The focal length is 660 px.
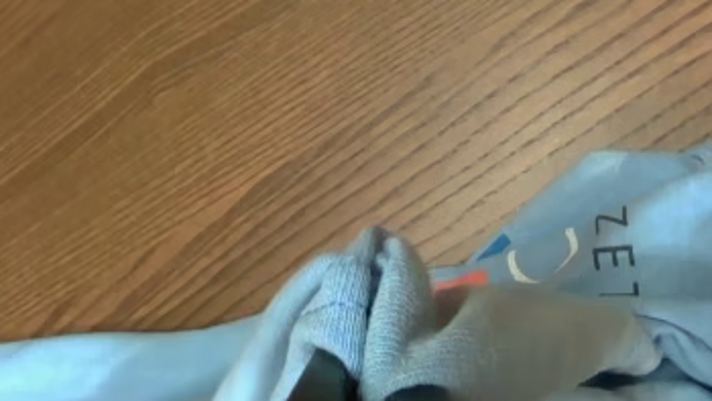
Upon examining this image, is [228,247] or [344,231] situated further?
[228,247]

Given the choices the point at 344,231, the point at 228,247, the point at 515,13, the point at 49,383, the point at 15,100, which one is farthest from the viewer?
the point at 15,100

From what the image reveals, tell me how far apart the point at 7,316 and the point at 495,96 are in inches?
13.35

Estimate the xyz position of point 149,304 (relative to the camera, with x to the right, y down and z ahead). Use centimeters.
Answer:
(-12.1, 6.0, 39.5)

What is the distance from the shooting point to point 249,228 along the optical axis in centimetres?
37.2

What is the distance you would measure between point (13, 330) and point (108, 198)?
4.33 inches

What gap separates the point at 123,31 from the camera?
41.4cm

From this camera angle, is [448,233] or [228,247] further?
[228,247]

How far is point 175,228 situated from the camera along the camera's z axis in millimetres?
391

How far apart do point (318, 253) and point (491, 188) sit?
98mm

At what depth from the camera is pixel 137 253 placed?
400mm

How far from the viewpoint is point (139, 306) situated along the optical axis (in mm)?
398

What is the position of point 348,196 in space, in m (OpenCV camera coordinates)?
(-0.004, -0.003, 0.351)

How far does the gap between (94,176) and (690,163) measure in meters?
0.34

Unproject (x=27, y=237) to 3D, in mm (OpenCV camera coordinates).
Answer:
(-213, 23, 433)

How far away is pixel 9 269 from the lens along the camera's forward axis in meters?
0.44

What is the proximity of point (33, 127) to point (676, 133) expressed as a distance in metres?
0.39

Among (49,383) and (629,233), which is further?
(49,383)

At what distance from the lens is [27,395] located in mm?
415

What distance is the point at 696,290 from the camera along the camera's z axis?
263 millimetres

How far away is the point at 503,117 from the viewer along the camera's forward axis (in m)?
0.32

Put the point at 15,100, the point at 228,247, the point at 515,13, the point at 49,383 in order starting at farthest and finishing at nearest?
the point at 15,100 → the point at 49,383 → the point at 228,247 → the point at 515,13
